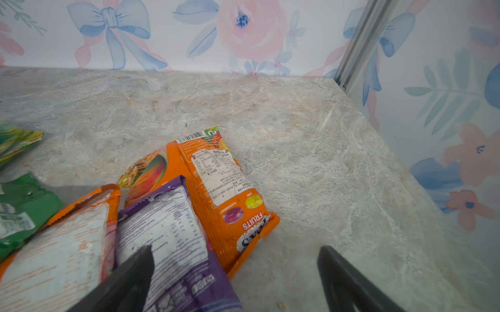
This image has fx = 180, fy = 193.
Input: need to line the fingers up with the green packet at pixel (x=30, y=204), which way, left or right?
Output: left
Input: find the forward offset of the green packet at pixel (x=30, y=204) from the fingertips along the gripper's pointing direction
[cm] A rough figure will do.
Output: 5
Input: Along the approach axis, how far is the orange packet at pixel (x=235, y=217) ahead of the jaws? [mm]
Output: 52
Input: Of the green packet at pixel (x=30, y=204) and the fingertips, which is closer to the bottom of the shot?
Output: the fingertips
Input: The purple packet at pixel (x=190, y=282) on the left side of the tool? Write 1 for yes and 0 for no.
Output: 1
